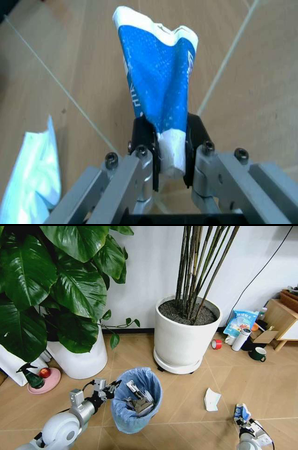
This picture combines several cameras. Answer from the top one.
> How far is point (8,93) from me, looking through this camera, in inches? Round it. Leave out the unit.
15
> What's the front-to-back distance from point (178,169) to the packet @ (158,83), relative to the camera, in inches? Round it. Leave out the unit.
1
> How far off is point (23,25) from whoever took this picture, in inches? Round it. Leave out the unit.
21
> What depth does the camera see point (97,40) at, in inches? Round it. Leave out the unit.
12
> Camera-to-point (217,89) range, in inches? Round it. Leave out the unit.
7
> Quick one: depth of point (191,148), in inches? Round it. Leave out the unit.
4
